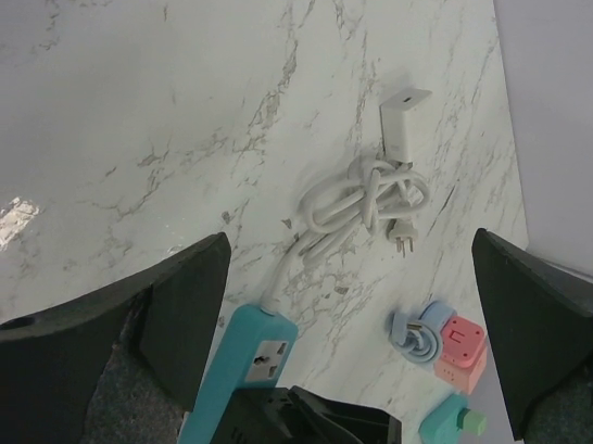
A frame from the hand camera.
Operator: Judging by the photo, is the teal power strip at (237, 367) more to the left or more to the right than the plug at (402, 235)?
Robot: Left
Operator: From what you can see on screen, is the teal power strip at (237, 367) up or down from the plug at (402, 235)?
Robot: Down
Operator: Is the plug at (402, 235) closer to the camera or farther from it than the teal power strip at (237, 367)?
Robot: Farther
